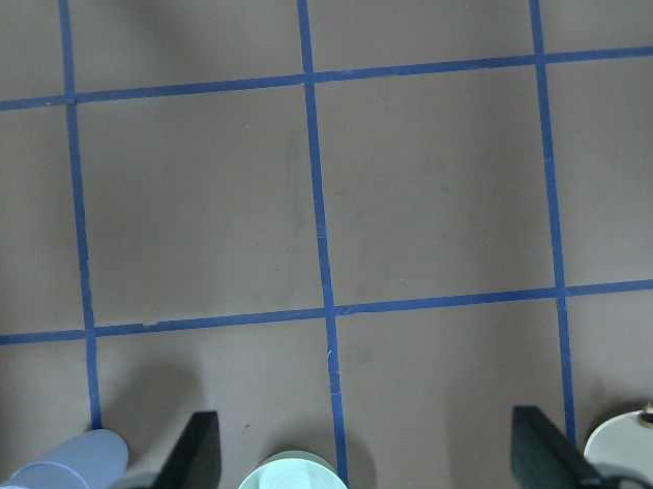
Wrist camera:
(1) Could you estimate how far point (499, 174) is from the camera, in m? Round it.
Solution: I'd say 0.49 meters.
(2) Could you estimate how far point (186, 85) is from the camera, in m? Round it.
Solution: I'd say 0.49 meters.
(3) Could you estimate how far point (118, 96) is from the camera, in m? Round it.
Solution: I'd say 0.49 meters.
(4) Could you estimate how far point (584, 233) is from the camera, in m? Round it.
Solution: I'd say 0.49 meters.
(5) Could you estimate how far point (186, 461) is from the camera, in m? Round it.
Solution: I'd say 0.12 meters.
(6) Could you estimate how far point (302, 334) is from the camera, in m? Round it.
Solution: I'd say 0.49 meters.
